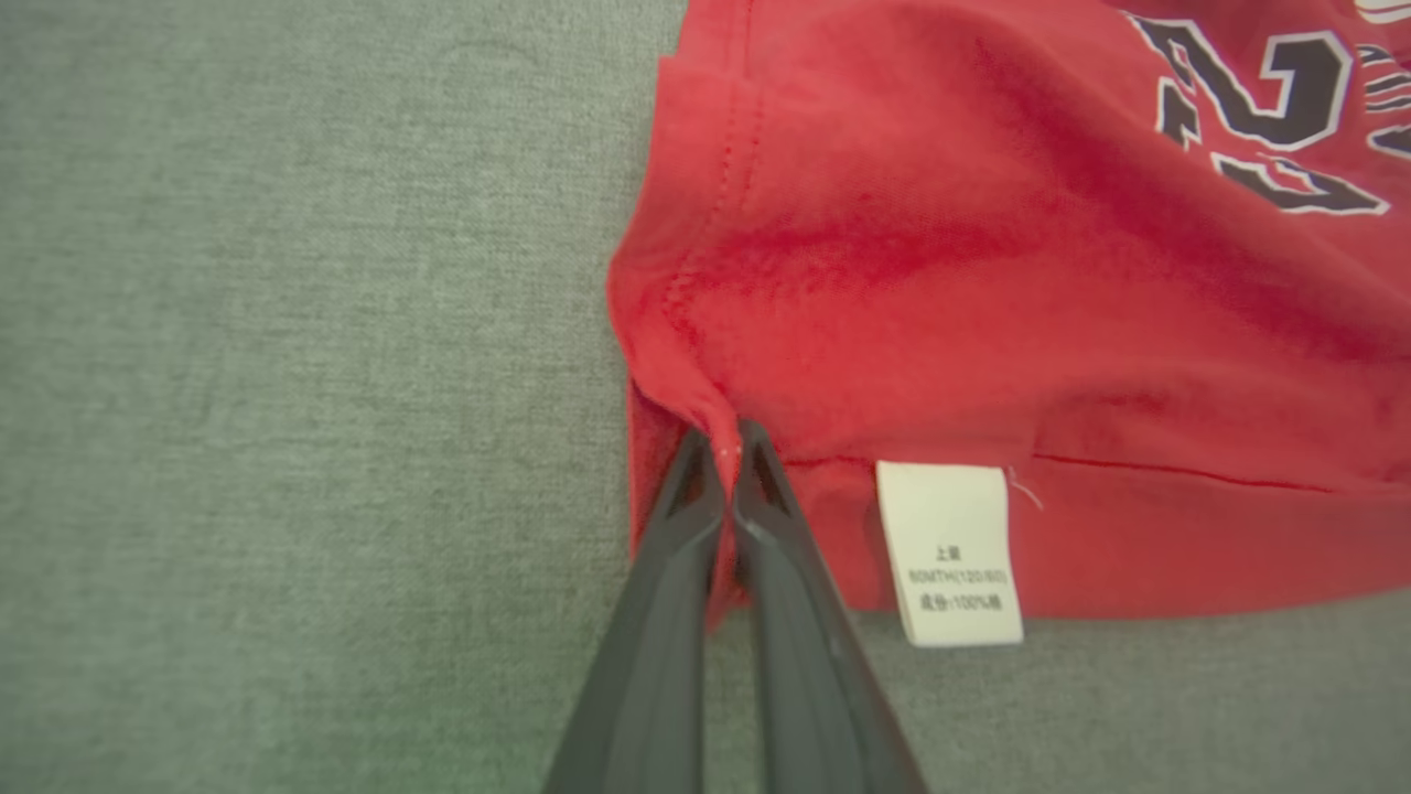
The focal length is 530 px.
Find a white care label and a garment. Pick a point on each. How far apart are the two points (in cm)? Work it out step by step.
White care label: pixel (943, 500), depth ≈ 10.4 cm
Garment: pixel (1021, 229), depth ≈ 12.2 cm
Gap in the image plane ≈ 6.5 cm
Depth gap = 12.2 − 10.4 = 1.8 cm
Distance = √(gap in the image plane² + depth gap²) = √(6.5² + 1.8²) = 6.7 cm
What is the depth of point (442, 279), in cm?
10.2
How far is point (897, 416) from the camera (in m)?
0.11
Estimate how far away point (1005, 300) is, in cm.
12.2
